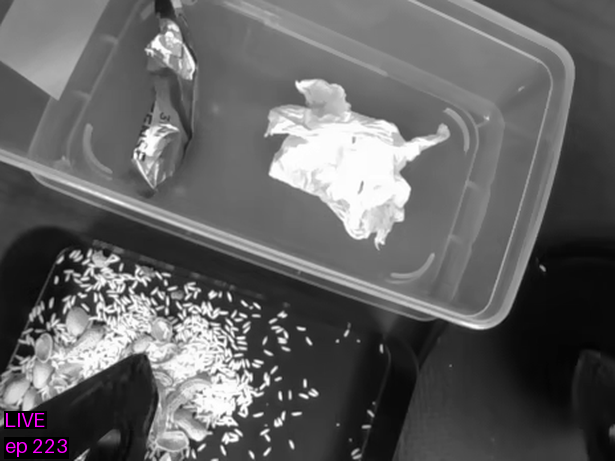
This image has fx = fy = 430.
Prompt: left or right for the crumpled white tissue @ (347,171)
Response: Left.

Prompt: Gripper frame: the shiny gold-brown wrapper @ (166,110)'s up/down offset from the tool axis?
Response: Up 13 mm.

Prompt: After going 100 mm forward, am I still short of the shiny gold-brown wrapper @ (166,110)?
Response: Yes.

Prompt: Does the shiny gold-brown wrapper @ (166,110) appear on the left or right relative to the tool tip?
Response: Left.

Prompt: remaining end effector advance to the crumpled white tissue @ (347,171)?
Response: 212 mm.

